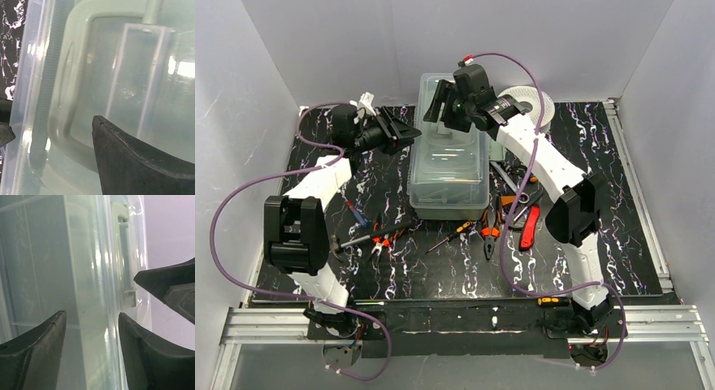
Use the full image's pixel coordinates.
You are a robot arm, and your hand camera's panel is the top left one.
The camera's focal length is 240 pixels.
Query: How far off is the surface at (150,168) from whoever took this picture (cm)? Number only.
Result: 7.5
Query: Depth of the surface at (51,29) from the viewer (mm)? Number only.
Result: 178
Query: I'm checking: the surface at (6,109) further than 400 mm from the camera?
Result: No.
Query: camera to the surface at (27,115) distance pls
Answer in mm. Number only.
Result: 188
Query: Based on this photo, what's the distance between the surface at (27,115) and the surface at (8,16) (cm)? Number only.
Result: 34.1
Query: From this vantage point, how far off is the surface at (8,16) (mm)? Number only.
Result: 453
